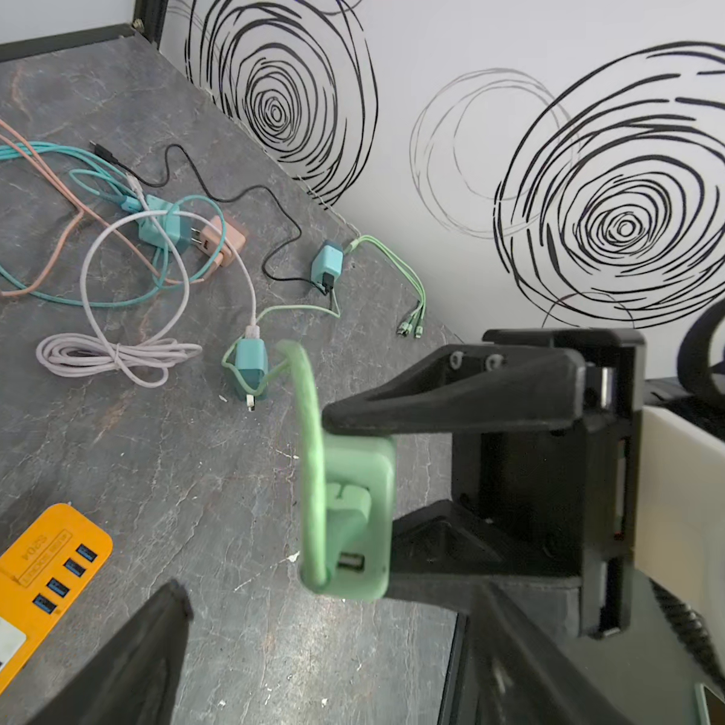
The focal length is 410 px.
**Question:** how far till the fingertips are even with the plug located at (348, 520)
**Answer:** About 1.8 cm.

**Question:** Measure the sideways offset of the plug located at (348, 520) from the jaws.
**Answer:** Right 0.6 cm.

